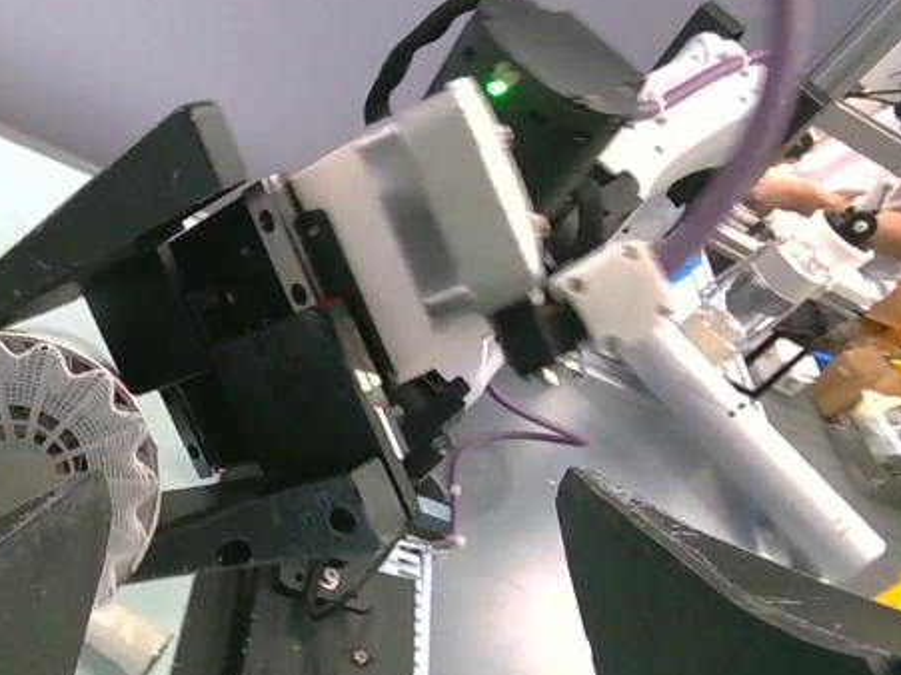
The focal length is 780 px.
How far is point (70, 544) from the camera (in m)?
0.125
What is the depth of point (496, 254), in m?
0.148
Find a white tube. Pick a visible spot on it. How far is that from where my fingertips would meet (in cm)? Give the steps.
Where the fingertips would meet: pixel (330, 468), depth ≈ 14.9 cm
White tube: pixel (824, 528), depth ≈ 73.7 cm
Forward = object depth - fingertip depth = 73.7 - 14.9 = 58.8 cm
Right of the fingertips ≈ 46.3 cm
Down from the fingertips ≈ 12.8 cm
Total distance = sqrt(forward^2 + right^2 + down^2) = sqrt(58.8^2 + 46.3^2 + 12.8^2) = 75.9 cm
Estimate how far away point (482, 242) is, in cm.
14.8
